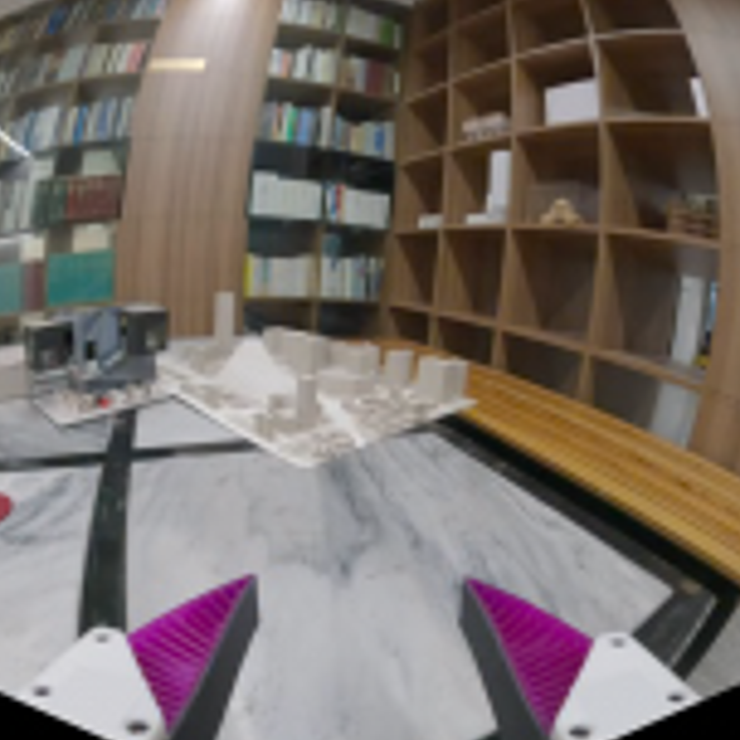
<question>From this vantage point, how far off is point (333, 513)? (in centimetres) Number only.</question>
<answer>48.8</answer>
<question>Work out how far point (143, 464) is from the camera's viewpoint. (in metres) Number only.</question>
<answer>0.556</answer>
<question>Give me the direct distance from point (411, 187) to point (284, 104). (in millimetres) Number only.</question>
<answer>1010</answer>
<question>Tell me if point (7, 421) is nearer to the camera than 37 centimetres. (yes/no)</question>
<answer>No.</answer>
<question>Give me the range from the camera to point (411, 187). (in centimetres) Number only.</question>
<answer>269.3</answer>
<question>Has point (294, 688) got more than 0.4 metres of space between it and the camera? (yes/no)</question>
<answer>No.</answer>
